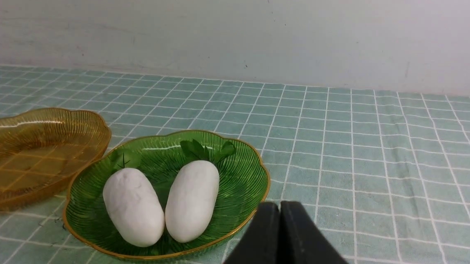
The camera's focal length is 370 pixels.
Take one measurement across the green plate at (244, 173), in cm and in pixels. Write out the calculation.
Real span ≈ 24.6 cm
Edge pixels: (63, 212), (270, 180)
Apparent span = sqrt((270 - 63)^2 + (212 - 180)^2) = 209 px
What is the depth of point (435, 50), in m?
0.743
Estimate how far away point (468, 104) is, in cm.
74.0
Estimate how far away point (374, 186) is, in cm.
52.7
